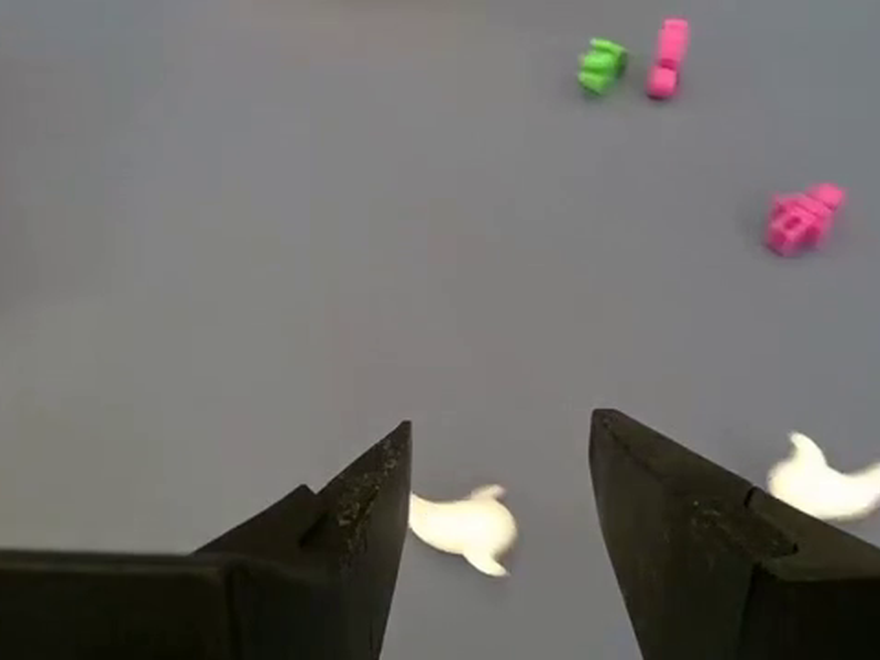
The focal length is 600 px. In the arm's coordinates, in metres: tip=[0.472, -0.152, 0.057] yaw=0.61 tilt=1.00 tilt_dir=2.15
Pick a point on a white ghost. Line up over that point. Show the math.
White ghost: pixel (466, 528)
Where the gripper would land: (465, 530)
Offset right in the picture ≈ 0.000 m
Offset up in the picture ≈ 0.000 m
Picture right, in the arm's axes = (cos(yaw), sin(yaw)) = (cos(0.61), sin(0.61)) = (0.820, 0.573)
Picture up, in the arm's axes = (-sin(yaw), cos(yaw)) = (-0.573, 0.820)
Move = offset right × picture right + offset up × picture up = 0.000 × (0.820, 0.573) + 0.000 × (-0.573, 0.820) = (0.000, 0.000) m
Goal = tip + move = (0.472, -0.152) + (0.000, 0.000) = (0.472, -0.152) m
Distance to move = √(0.000² + 0.000²) = 0.000 m
Lined up already (within 0.02 m)? 0.000 < 0.02, so yes
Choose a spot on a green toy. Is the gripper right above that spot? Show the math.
Green toy: pixel (604, 61)
Where the gripper would land: (465, 530)
Offset right in the picture ≈ 0.064 m
Offset up in the picture ≈ 0.197 m
Picture right, in the arm's axes = (cos(yaw), sin(yaw)) = (cos(0.61), sin(0.61)) = (0.820, 0.573)
Picture up, in the arm's axes = (-sin(yaw), cos(yaw)) = (-0.573, 0.820)
Move = offset right × picture right + offset up × picture up = 0.064 × (0.820, 0.573) + 0.197 × (-0.573, 0.820) = (-0.060, 0.198) m
Goal = tip + move = (0.472, -0.152) + (-0.060, 0.198) = (0.412, 0.046) m
Distance to move = √((-0.060)² + 0.198²) = 0.207 m
Lined up (within 0.02 m)? 0.207 ≥ 0.02, so no
